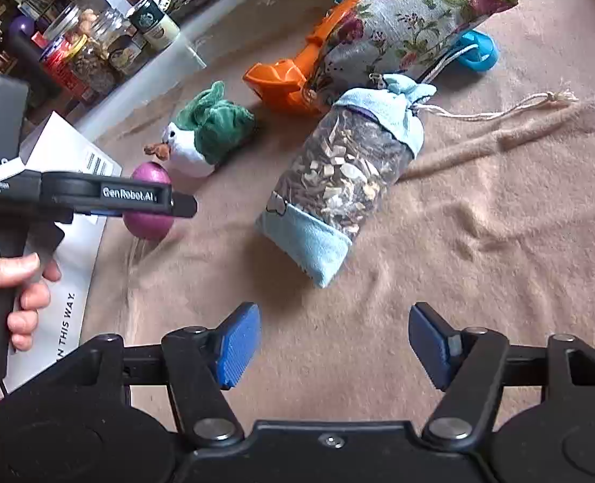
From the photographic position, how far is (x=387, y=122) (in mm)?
204

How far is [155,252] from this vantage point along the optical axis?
328mm

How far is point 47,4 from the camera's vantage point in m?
1.995

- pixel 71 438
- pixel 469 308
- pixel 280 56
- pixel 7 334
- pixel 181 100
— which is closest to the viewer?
pixel 71 438

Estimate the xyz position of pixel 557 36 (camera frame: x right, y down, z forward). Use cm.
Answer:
(18.1, -14.4, 20.9)

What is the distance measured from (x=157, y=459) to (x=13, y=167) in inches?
7.77

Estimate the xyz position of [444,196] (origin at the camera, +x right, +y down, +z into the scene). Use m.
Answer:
(0.081, -0.025, 0.209)

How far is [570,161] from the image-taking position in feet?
0.579

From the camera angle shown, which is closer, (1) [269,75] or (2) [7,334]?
(2) [7,334]

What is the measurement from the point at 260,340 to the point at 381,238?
0.097 m

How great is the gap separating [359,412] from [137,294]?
0.219 meters

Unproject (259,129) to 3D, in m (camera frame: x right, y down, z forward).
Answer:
(-0.033, -0.093, 0.326)

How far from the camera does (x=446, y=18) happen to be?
0.209 metres

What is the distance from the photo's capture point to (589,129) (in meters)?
0.174

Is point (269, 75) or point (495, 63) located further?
point (269, 75)

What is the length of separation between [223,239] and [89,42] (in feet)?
1.757

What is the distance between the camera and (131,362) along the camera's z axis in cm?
8.6

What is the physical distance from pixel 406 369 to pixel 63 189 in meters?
0.206

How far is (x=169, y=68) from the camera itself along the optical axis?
524 mm

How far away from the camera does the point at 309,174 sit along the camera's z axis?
0.683 feet

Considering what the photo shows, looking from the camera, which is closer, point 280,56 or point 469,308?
point 469,308

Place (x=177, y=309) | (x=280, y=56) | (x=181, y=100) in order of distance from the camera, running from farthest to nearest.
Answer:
(x=181, y=100) → (x=280, y=56) → (x=177, y=309)

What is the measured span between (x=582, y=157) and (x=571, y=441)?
186 millimetres
